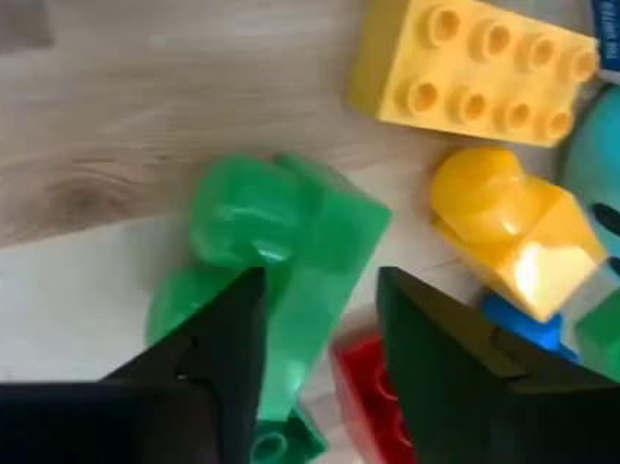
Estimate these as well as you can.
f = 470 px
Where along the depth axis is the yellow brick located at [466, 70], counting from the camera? 11.7 centimeters
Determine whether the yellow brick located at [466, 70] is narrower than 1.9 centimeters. no
